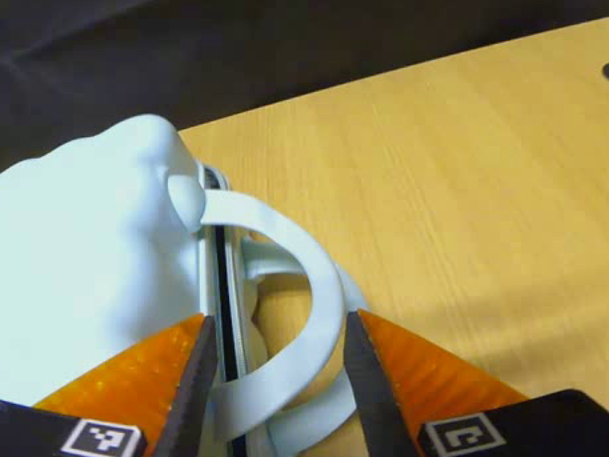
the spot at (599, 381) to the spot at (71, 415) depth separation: 116 mm
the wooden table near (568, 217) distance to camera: 280 mm
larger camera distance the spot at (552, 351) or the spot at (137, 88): the spot at (137, 88)
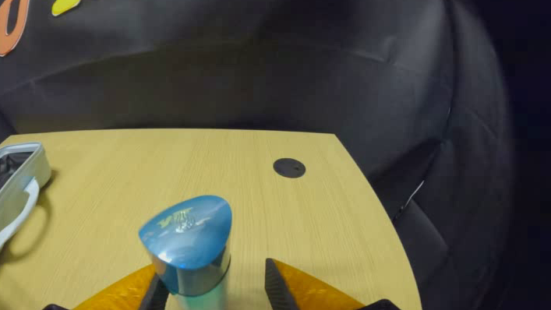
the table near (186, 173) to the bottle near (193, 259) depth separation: 290 mm
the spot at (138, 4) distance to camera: 348 mm
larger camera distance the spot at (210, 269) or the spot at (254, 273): the spot at (254, 273)
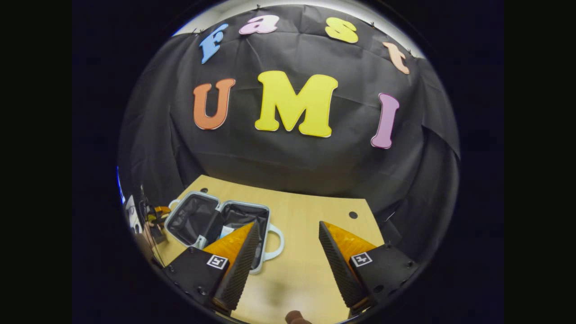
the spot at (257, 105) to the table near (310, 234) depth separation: 110 mm
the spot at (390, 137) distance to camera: 570 mm
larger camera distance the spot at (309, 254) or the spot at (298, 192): the spot at (298, 192)
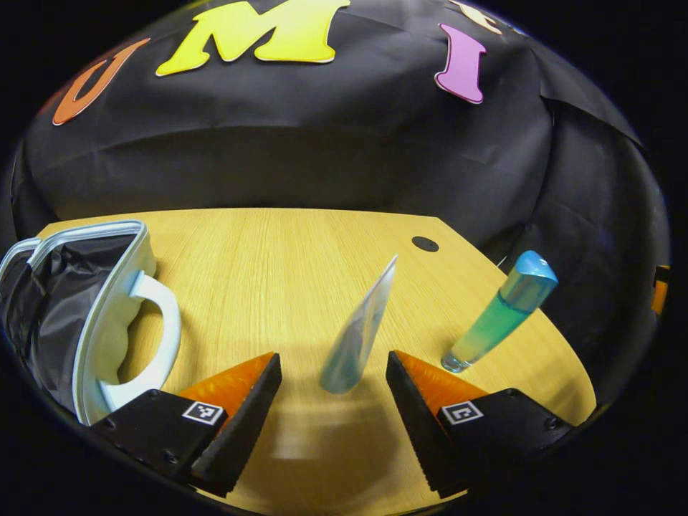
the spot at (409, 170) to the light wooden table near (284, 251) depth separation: 144 mm
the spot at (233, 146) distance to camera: 326 mm
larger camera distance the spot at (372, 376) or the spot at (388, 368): the spot at (372, 376)
